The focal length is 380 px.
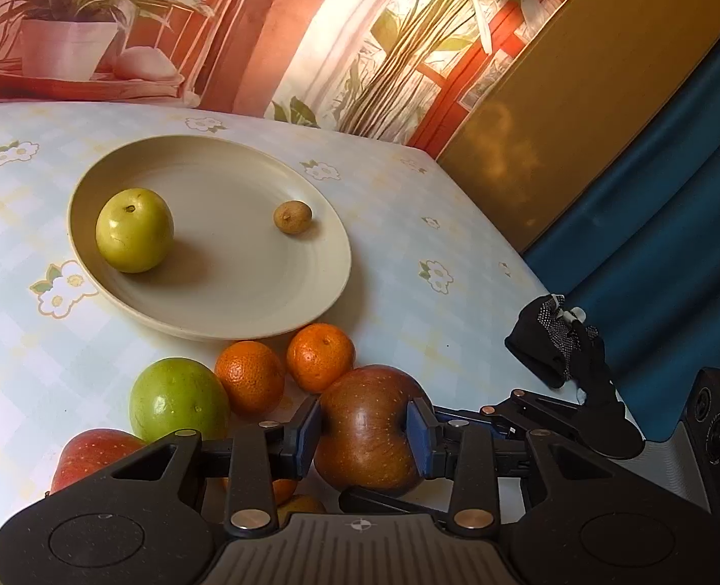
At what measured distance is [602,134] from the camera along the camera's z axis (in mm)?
634

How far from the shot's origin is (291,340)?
8.67 inches

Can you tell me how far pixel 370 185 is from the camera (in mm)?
416

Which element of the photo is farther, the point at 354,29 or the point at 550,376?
the point at 354,29

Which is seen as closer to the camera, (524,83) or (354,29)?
(354,29)

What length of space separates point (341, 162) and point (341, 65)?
0.219 m

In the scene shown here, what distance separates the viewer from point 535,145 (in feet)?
2.273

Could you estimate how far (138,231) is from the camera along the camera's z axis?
17.1cm

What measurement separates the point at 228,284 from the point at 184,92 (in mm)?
376

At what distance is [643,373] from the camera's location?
471 mm

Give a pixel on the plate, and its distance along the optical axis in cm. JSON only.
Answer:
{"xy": [319, 279], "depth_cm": 25.5}

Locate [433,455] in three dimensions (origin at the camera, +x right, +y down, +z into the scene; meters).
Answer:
(0.022, 0.047, 0.103)

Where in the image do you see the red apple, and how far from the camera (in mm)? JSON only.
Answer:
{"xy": [367, 431], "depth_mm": 141}

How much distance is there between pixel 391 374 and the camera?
160 millimetres

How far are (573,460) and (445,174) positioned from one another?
0.559 metres

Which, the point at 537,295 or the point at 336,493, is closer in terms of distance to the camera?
the point at 336,493

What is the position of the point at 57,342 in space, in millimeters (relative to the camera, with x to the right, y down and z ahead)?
(-154, 22, 147)

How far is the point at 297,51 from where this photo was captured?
1.521ft

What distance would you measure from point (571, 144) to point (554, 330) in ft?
1.712
